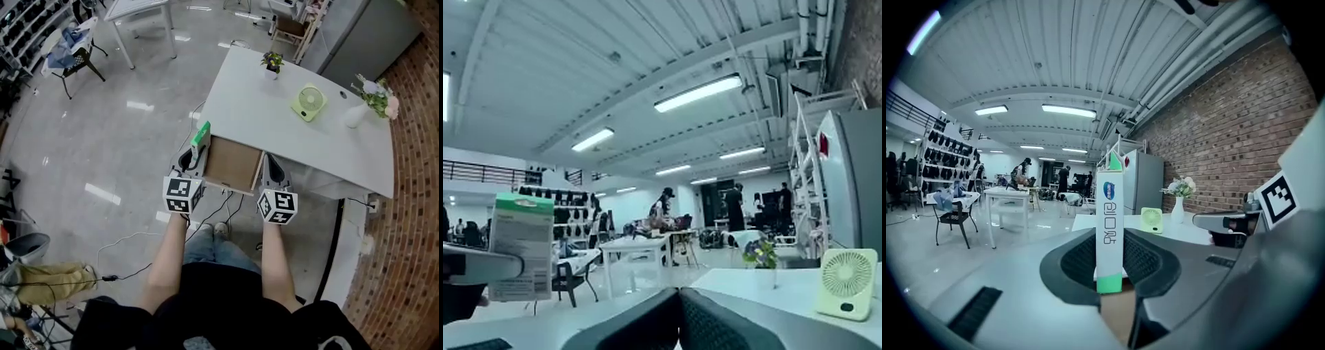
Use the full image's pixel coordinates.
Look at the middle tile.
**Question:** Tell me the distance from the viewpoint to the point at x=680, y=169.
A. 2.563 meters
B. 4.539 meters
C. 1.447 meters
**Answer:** B

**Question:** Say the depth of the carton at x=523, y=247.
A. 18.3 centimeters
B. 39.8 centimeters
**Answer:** A

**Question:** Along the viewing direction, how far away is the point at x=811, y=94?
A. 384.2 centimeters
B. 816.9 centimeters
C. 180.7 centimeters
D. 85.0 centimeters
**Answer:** C

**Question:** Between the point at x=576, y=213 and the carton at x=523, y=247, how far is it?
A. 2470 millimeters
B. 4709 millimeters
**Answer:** B

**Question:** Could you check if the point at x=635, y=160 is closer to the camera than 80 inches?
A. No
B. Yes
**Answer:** A

